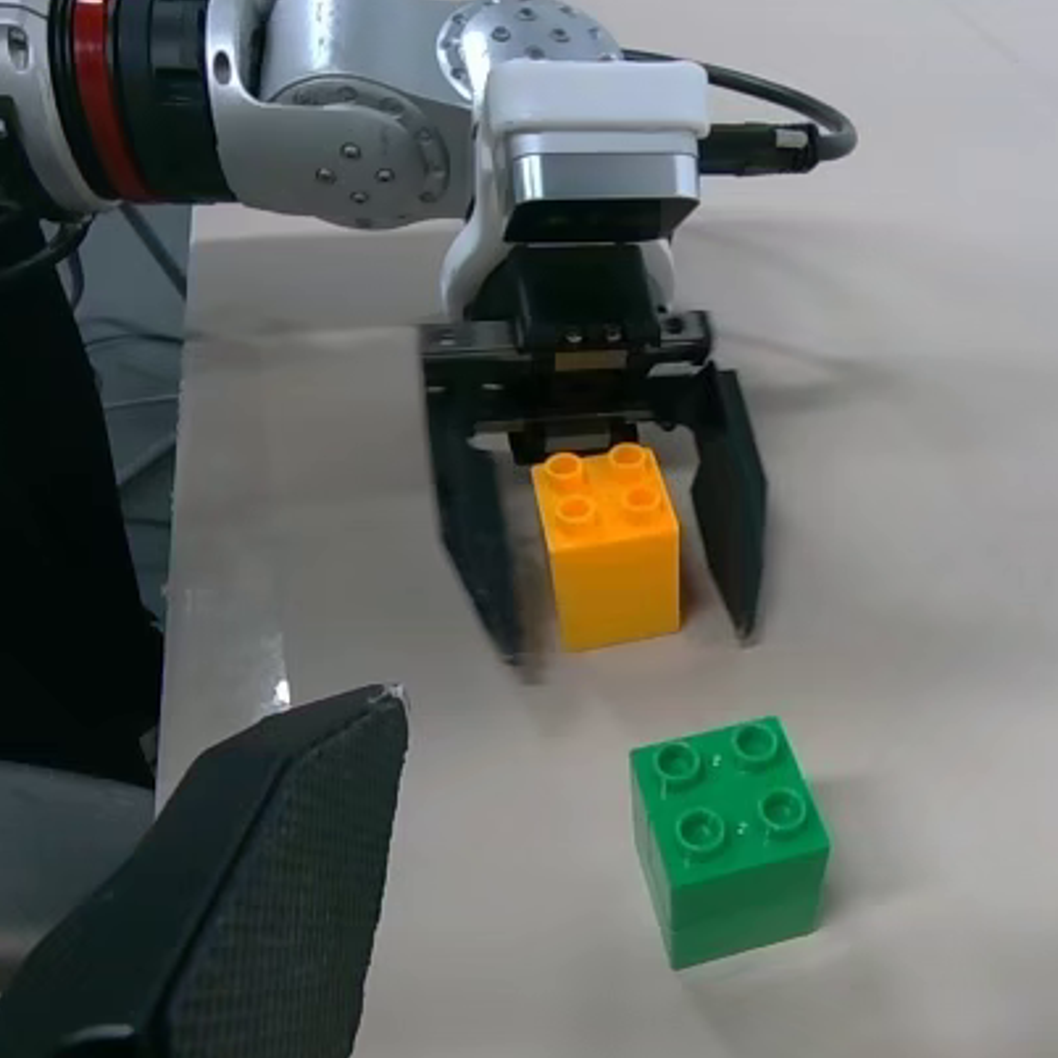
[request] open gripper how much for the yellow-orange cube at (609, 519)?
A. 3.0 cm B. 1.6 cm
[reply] A
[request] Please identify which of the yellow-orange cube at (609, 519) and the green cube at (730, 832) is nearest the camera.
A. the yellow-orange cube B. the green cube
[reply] B
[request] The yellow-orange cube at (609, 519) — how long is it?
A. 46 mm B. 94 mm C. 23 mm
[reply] A
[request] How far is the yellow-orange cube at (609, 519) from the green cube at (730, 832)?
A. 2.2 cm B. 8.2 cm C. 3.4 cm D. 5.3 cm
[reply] B
